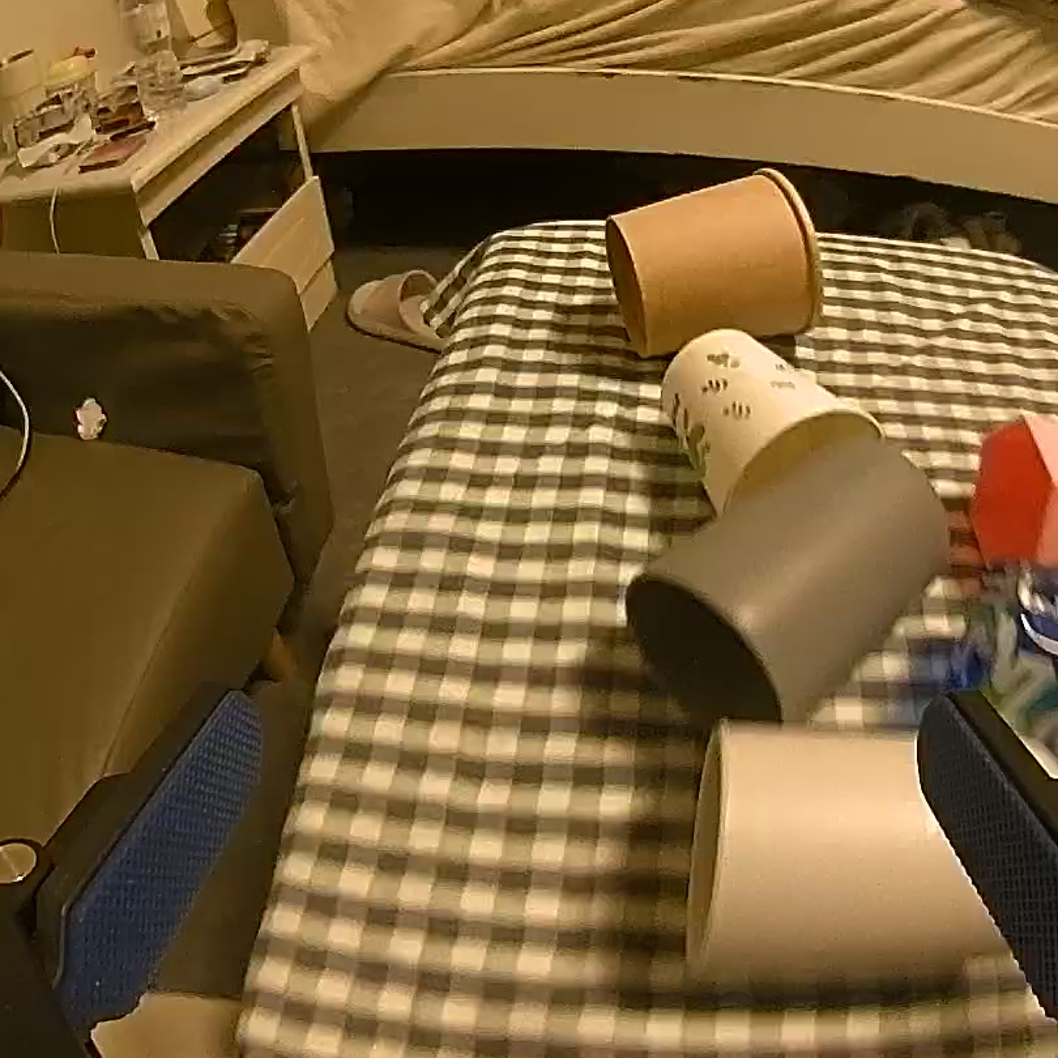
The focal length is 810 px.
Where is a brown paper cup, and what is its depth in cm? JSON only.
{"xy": [715, 256], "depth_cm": 36.1}
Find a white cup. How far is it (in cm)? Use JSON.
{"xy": [743, 410], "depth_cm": 29.3}
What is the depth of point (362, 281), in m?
1.389
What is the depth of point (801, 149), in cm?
116.9
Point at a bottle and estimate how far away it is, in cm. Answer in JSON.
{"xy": [141, 3], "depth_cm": 78.0}
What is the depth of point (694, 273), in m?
0.362
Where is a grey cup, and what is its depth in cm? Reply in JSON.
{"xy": [758, 610], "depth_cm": 22.2}
